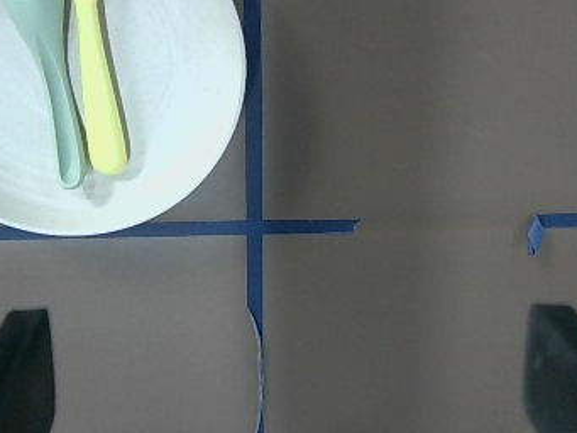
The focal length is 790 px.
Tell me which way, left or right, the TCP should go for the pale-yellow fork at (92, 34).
left

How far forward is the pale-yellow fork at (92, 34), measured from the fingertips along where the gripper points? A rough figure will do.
~0.28 m

